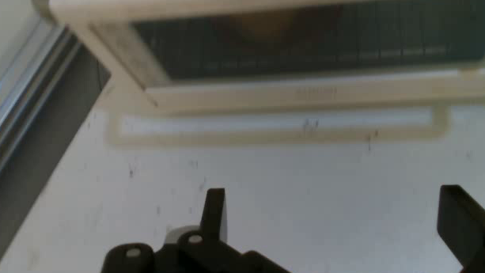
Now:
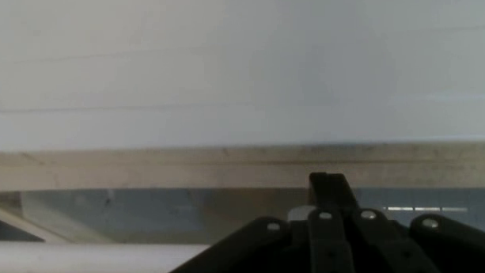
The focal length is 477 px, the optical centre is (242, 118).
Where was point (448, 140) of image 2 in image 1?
out of view
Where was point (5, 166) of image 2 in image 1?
out of view
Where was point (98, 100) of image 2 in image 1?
out of view
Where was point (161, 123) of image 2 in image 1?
out of view
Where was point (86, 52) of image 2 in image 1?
out of view
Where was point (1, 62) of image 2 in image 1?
out of view
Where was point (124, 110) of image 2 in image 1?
out of view
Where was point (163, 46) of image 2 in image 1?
out of view
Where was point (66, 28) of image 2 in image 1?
out of view
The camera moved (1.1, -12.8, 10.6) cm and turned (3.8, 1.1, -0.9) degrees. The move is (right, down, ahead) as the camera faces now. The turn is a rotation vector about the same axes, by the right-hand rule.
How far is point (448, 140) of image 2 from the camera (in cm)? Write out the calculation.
Same point in image 1: out of view, so can't triangulate
Depth ≈ 19.1 cm
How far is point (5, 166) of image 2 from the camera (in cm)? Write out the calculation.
Same point in image 1: out of view, so can't triangulate
Depth ≈ 24.6 cm
